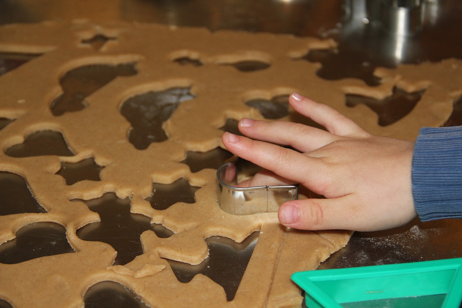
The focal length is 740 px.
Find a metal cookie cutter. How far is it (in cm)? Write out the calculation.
Location: (249, 194)
Endpoints: (218, 181), (297, 198)
Size in pixels = √((297 − 218)² + (198 − 181)²) = 81 px
Real size ≈ 4.6 cm
Depth = focal length × real size / size in pixels = 740 × 4.6 / 81 = 42.0 cm
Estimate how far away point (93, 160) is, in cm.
47.7
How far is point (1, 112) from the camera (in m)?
0.522
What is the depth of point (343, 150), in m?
0.416
